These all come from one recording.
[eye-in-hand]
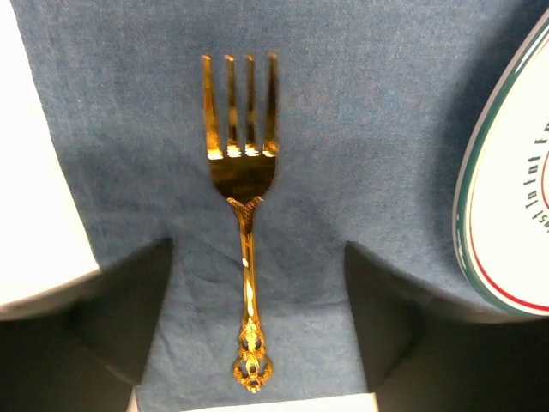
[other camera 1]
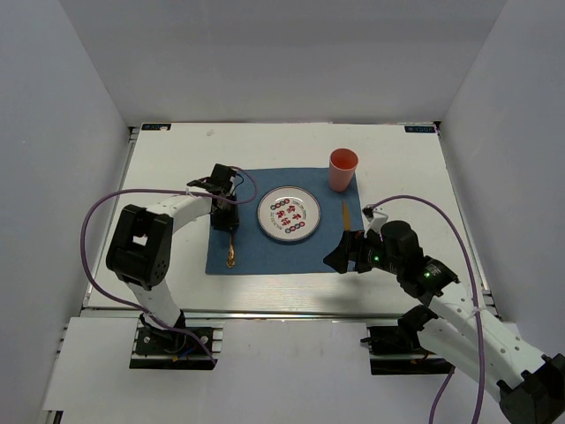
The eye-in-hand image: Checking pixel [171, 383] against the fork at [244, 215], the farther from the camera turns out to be pixel [171, 383].
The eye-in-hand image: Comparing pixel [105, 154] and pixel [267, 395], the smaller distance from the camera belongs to pixel [105, 154].
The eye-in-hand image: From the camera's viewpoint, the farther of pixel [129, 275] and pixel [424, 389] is pixel [129, 275].
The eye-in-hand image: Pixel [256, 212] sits 15 centimeters from the camera.
